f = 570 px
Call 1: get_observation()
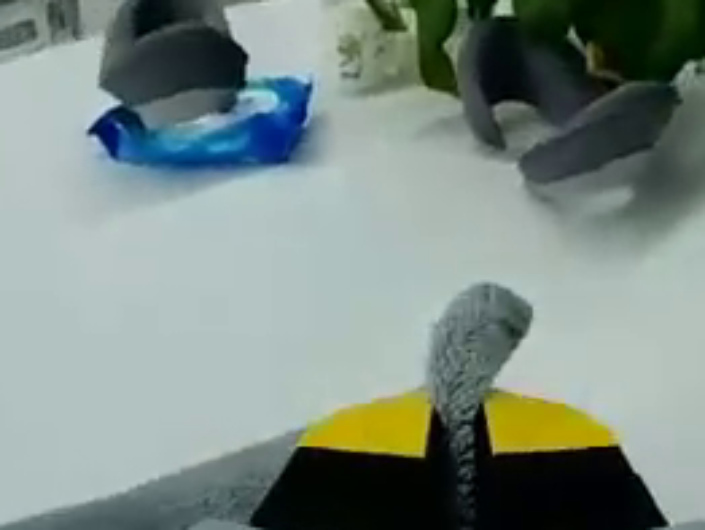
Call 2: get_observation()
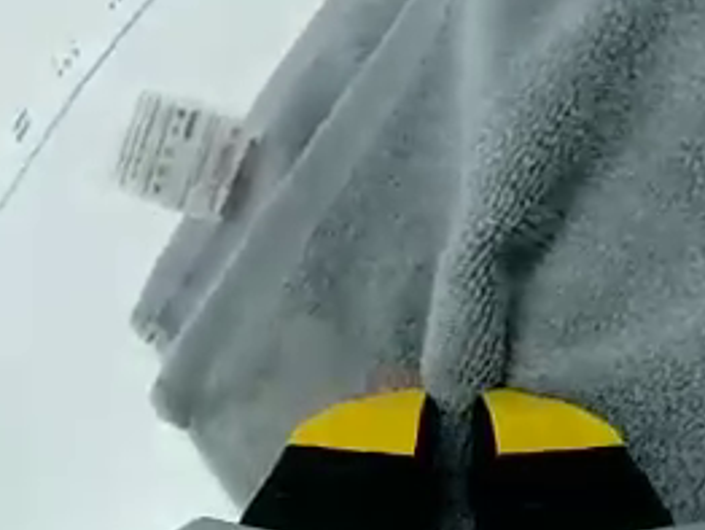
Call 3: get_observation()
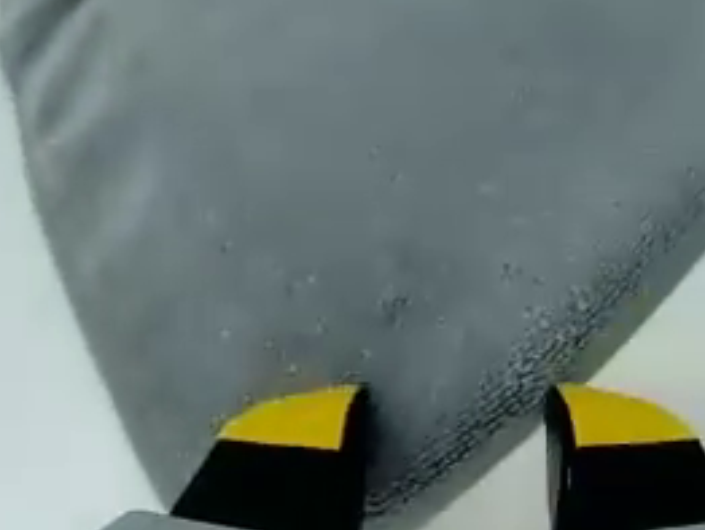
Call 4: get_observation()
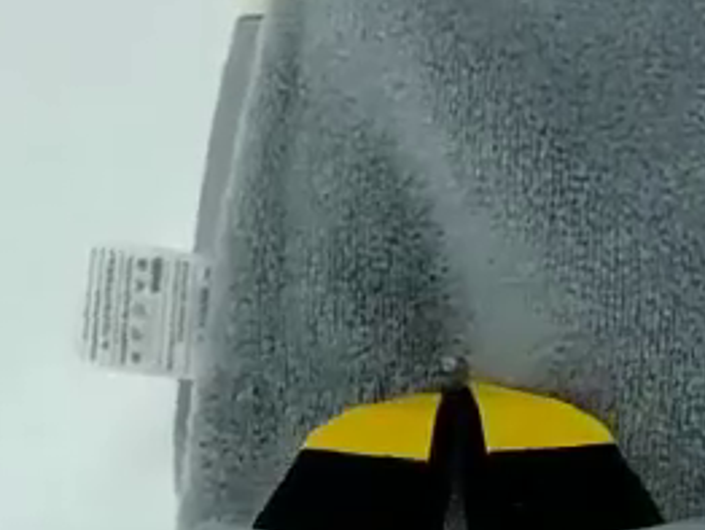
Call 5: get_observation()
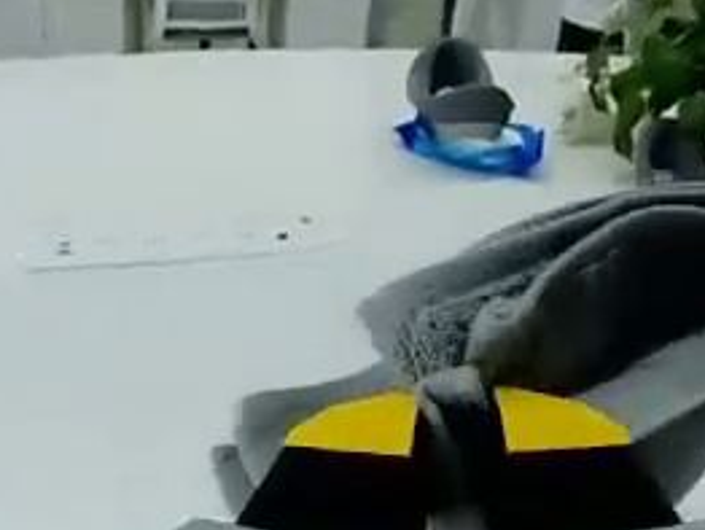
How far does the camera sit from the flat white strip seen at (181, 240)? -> Roughly 495 millimetres.
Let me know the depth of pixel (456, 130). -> That's 629 millimetres.
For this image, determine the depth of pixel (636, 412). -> Close to 126 millimetres.
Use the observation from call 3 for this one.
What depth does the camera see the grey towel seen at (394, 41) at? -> 179 millimetres or so.
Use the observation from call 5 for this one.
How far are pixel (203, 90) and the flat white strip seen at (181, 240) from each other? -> My estimate is 390 millimetres.
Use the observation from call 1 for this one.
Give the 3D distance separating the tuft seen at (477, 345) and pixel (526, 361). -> My estimate is 143 millimetres.
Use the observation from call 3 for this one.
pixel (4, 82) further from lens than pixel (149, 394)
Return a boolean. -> true
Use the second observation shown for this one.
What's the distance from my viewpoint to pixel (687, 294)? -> 103 millimetres from the camera.
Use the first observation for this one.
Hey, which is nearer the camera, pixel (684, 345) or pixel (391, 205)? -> The closer one is pixel (684, 345).
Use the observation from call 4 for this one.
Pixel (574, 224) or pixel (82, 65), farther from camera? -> Pixel (82, 65) is the farther one.
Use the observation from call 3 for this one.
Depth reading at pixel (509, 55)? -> Maybe 166 millimetres.
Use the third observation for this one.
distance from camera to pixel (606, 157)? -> It's 145 millimetres away.
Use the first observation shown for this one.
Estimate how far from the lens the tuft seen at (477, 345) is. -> Somewhere near 112 millimetres.
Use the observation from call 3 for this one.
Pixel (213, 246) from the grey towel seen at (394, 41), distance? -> approx 89 millimetres
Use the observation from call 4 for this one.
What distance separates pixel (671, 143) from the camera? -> That's 115 millimetres.
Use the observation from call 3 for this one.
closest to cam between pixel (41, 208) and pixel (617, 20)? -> The closer one is pixel (617, 20).
